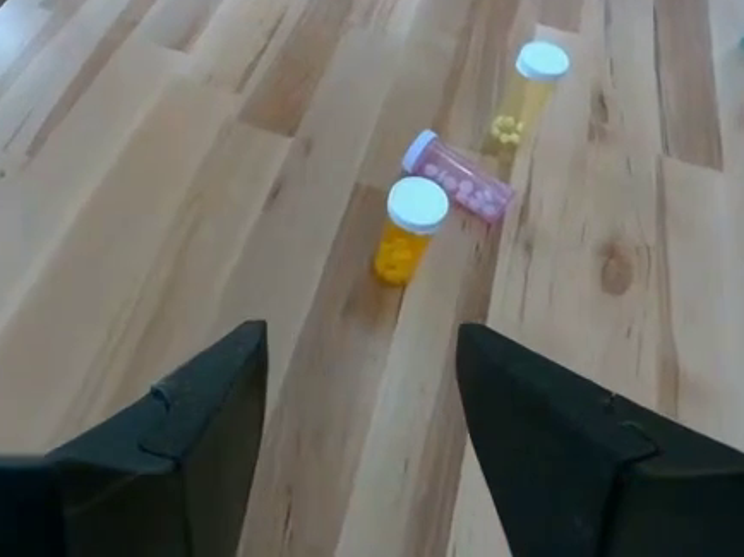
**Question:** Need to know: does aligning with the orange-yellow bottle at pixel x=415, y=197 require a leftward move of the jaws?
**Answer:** no

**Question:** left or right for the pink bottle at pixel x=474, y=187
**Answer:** right

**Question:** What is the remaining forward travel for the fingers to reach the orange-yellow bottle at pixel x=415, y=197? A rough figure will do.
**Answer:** 15 centimeters

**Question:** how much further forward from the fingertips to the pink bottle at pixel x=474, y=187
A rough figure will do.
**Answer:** 22 centimeters

